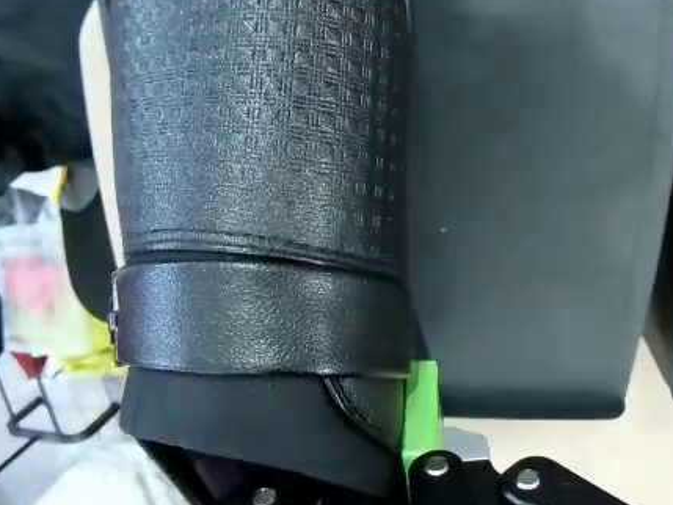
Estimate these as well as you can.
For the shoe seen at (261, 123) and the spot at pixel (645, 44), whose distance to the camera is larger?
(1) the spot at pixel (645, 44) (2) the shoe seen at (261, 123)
1
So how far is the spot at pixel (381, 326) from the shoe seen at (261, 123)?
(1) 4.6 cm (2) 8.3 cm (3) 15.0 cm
1
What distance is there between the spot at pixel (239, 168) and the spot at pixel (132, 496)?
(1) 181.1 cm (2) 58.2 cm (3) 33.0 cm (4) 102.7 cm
1
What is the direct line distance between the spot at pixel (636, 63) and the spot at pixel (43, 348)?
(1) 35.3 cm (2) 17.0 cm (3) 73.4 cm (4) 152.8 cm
4
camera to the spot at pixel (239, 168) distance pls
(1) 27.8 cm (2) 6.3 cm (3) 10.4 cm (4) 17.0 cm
3
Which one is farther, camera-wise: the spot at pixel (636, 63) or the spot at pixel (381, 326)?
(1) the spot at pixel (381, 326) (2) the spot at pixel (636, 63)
2
